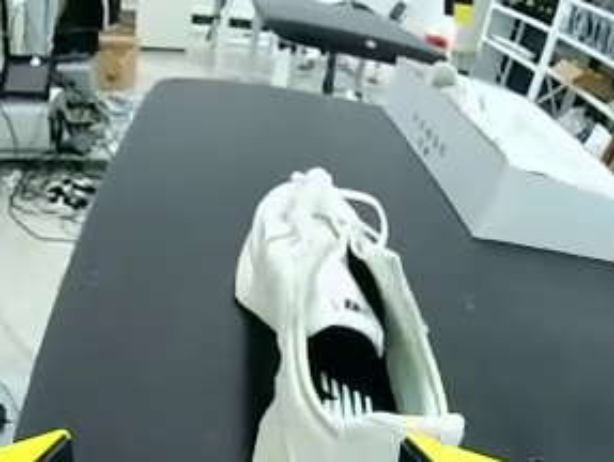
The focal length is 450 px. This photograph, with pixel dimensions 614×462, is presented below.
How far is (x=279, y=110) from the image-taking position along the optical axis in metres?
0.678

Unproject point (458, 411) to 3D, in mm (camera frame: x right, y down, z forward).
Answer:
(115, 127, 300)

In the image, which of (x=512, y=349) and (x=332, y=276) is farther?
(x=512, y=349)

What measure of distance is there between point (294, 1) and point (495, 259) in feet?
6.068

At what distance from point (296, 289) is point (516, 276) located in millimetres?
328

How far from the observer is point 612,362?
0.389 meters

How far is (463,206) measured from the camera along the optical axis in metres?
0.528

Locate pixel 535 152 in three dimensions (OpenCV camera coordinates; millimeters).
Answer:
(439, -157, 779)

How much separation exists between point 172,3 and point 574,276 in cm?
362.5

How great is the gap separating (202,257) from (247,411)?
0.485 feet

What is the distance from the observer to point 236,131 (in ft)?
1.914

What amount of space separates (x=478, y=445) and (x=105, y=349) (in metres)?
0.268

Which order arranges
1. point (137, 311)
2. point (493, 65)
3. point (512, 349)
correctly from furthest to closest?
1. point (493, 65)
2. point (512, 349)
3. point (137, 311)

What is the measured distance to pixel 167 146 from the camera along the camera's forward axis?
0.515 m

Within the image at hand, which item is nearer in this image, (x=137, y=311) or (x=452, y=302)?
(x=137, y=311)

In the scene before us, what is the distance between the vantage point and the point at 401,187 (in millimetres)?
556

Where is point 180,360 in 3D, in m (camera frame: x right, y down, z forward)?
(-0.083, 0.085, 0.282)

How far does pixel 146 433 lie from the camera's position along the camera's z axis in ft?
0.765

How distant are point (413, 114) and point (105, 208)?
47.4 centimetres

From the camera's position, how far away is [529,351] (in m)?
0.370

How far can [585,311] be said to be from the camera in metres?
0.447

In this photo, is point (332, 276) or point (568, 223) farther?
point (568, 223)

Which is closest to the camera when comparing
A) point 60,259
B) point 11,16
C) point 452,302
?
point 452,302
